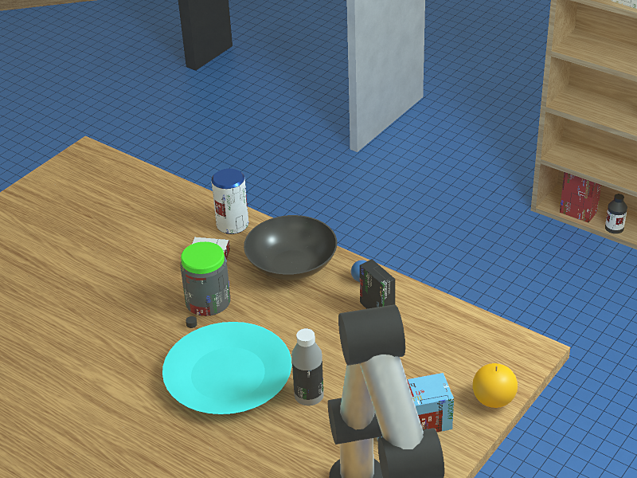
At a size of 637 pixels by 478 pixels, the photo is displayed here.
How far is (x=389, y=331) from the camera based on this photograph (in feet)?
4.980

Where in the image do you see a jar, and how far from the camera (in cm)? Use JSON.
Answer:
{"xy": [205, 279], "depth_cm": 217.9}

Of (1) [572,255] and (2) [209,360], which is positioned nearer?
(2) [209,360]

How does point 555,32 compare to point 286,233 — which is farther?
point 555,32

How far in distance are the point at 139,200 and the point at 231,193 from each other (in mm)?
265

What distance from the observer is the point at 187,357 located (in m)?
2.146

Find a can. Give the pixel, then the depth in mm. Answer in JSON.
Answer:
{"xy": [230, 201], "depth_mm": 2373}

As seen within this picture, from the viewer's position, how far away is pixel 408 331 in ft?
7.190

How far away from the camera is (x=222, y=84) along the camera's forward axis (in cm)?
457.3

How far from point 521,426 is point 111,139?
6.261 feet

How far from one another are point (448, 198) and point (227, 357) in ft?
6.364

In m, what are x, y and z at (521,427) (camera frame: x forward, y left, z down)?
(3.181, -0.537, 0.499)

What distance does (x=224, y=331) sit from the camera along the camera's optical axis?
2.186 meters

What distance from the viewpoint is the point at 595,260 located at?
12.123 ft

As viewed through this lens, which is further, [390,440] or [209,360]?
[209,360]

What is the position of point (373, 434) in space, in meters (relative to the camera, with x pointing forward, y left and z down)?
(1.794, -0.083, 0.292)

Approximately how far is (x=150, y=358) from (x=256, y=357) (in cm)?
19.3

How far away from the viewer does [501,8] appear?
495.6 cm

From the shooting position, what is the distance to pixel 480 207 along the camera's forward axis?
12.870ft
